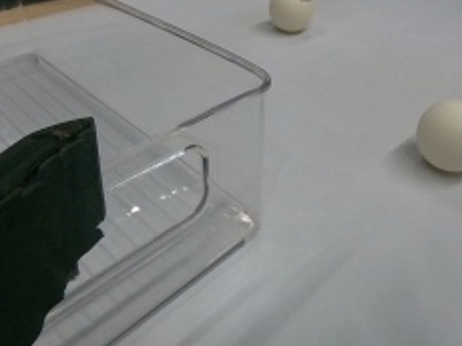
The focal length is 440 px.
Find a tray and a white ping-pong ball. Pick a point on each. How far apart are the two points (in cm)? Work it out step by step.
Tray: pixel (37, 55), depth ≈ 33.1 cm
White ping-pong ball: pixel (456, 125), depth ≈ 22.4 cm
Gap across the image ≈ 28.0 cm
Depth gap = 33.1 − 22.4 = 10.7 cm
Total distance = √(gap across the image² + depth gap²) = √(28.0² + 10.7²) = 30.0 cm
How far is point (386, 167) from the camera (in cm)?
24.7
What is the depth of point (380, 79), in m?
0.335
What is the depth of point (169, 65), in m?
0.212
